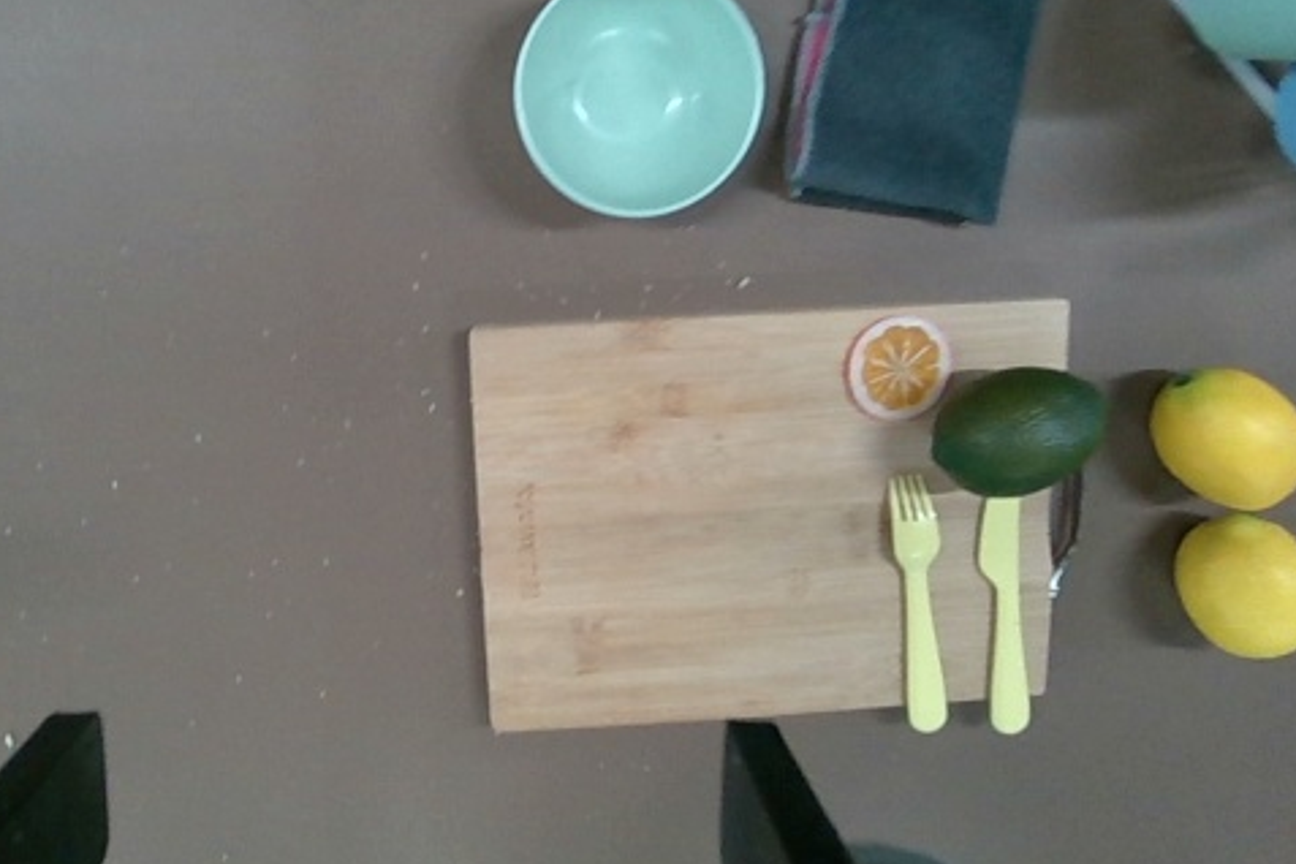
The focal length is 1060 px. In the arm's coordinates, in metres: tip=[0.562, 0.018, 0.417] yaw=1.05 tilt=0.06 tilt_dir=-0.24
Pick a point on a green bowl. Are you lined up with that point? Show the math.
Green bowl: pixel (639, 66)
Where the gripper would land: (453, 340)
Offset right in the image ~ 0.098 m
Offset up in the image ~ 0.143 m
Image right, in the arm's axes = (cos(yaw), sin(yaw)) = (cos(1.05), sin(1.05)) = (0.498, 0.867)
Image up, in the arm's axes = (-sin(yaw), cos(yaw)) = (-0.867, 0.498)
Move = offset right * image right + offset up * image up = 0.098 * (0.498, 0.867) + 0.143 * (-0.867, 0.498) = (-0.075, 0.156) m
New position = tip + move = (0.562, 0.018) + (-0.075, 0.156) = (0.487, 0.174) m
Length of the move = sqrt((-0.075)**2 + 0.156**2) = 0.173 m
Lined up (within 0.02 m)? 0.173 >= 0.02, so no
